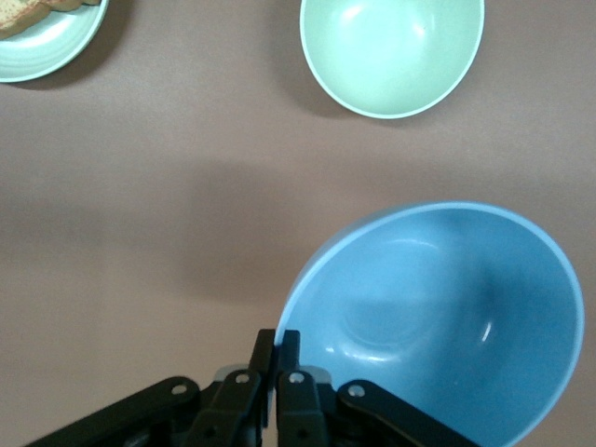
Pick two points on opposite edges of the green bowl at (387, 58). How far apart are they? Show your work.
Physical size ≈ 12.4 cm
Edge pixels: (306, 59), (473, 59)
Size in the image = 473 - 306 = 167 px
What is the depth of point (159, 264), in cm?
36.2
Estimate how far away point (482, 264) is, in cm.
17.4
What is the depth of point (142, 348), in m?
0.386
